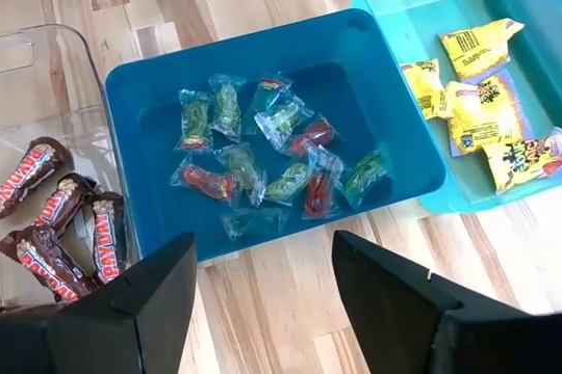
In normalised coordinates running from -1 at the right edge to +1 at the left edge, is the red-brown candy bar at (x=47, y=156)'s horizontal coordinate negative or positive? Positive
Suppose an object were set at the exact midpoint of the bright yellow candy packet at (x=477, y=46) and the red-brown candy bar. Would it show up left of the bright yellow candy packet at (x=477, y=46) in the image? Yes
